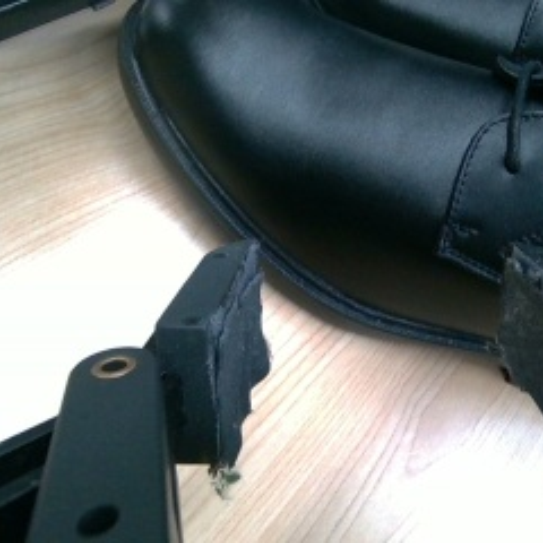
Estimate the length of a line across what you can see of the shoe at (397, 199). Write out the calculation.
True size ≈ 9.6 cm
Edge pixels: (365, 322), (435, 58)
Apparent size = √((435 - 365)² + (322 - 58)²) = 273 px
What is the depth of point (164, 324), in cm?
7.2
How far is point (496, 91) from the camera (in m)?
0.155
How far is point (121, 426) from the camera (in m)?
0.058
